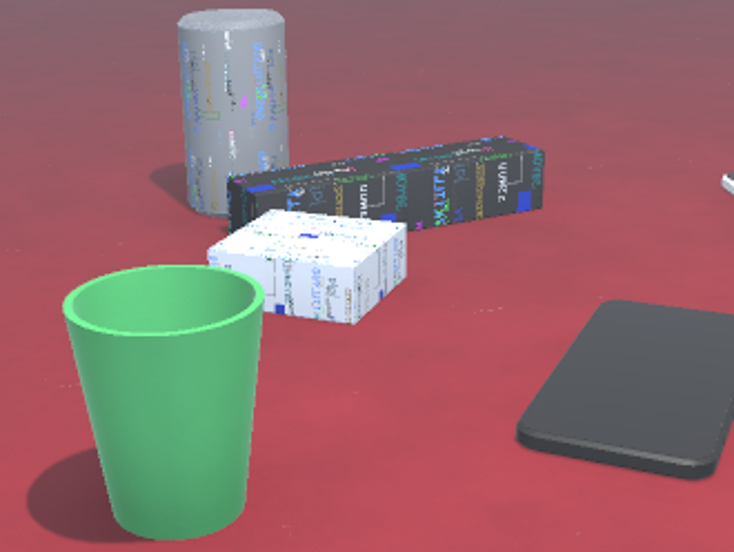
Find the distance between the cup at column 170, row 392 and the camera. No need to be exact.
Approx. 377mm.
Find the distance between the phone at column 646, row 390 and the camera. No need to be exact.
Approx. 494mm.
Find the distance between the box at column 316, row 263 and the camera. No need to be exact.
Approx. 580mm.
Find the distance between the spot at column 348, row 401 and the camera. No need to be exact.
Approx. 504mm.
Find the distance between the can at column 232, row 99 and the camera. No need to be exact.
Approx. 723mm.
